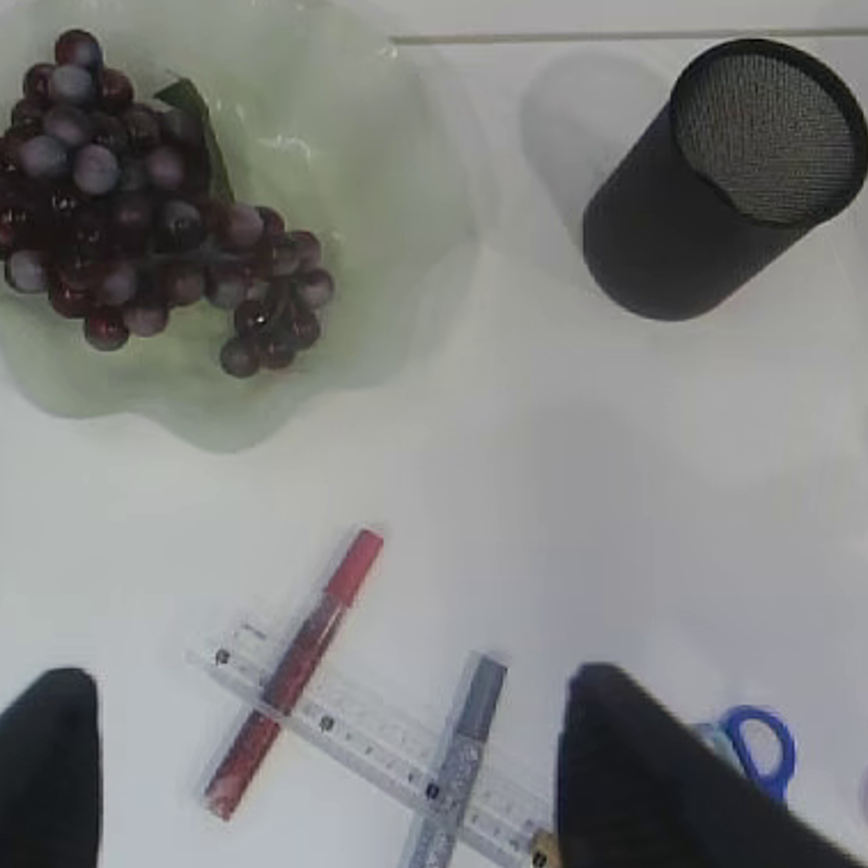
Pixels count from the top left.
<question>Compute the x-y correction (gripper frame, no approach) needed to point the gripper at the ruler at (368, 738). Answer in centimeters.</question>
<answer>Right: 1.9 centimeters, then down: 20.7 centimeters.</answer>
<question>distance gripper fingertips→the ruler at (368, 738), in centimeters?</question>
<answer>Roughly 35.8 centimeters.</answer>
